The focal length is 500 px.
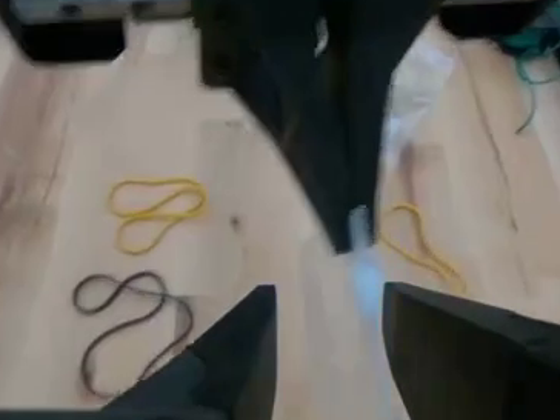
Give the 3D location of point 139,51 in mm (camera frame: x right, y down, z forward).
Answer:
(-128, -144, 454)

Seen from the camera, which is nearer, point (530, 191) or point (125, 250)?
point (125, 250)

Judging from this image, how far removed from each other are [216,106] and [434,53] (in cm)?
22.7

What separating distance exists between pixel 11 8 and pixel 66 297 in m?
0.232

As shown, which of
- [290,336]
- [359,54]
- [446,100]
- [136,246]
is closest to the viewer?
[359,54]

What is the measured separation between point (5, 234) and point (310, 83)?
0.297 m

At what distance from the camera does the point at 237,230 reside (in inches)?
14.40

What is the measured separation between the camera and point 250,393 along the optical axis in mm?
73

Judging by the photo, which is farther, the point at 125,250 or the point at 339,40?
the point at 125,250

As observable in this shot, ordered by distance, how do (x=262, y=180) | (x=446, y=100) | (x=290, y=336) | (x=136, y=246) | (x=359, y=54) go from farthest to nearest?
(x=446, y=100) > (x=262, y=180) > (x=136, y=246) > (x=290, y=336) > (x=359, y=54)

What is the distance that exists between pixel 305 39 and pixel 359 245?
0.056 m

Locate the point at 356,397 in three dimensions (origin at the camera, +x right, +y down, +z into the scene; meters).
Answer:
(0.048, 0.118, 0.311)

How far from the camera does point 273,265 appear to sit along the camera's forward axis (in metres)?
0.353

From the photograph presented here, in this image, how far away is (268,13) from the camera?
12.8 cm

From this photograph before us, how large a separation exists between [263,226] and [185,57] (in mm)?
189

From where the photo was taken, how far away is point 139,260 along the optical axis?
1.133 feet

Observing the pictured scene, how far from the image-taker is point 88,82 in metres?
0.427

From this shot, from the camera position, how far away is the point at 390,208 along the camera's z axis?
38.8cm

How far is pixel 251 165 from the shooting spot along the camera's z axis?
398mm

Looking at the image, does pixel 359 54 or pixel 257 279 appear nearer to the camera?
pixel 359 54

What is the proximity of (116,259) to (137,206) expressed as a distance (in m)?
0.044

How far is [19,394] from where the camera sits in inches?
11.55

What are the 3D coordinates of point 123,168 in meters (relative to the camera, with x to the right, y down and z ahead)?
(-0.120, -0.032, 0.385)
